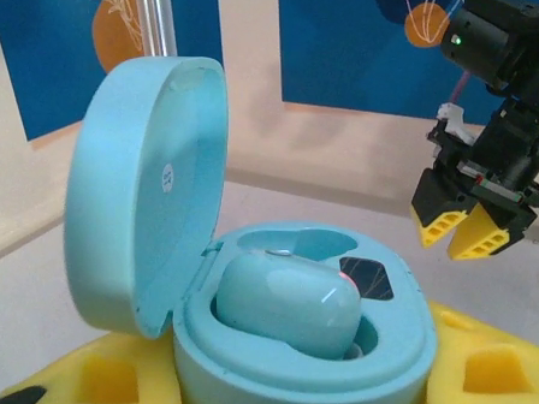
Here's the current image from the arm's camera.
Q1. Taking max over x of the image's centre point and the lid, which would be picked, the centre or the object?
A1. the centre

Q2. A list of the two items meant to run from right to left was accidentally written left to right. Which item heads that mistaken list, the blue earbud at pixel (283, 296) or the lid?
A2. the lid

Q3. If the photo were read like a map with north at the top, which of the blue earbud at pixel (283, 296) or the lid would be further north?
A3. the lid

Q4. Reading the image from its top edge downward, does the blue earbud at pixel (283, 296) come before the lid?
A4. no

